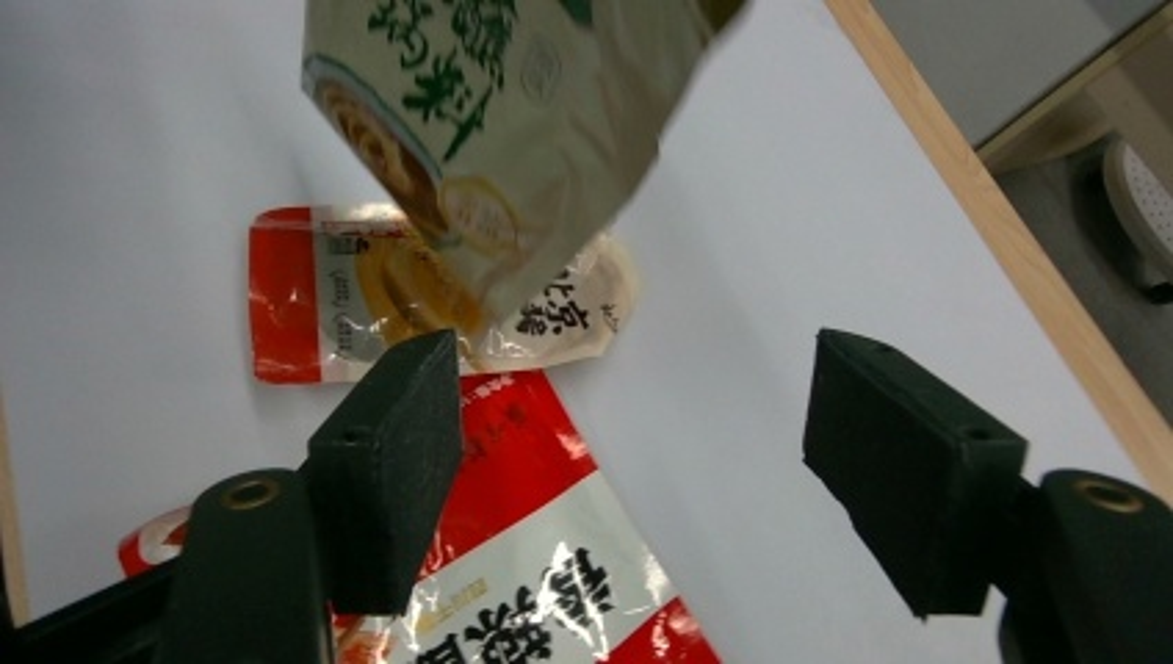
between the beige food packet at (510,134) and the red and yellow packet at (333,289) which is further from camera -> Farther: the red and yellow packet
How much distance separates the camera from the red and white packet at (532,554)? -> It's roughly 0.216 m from the lens.
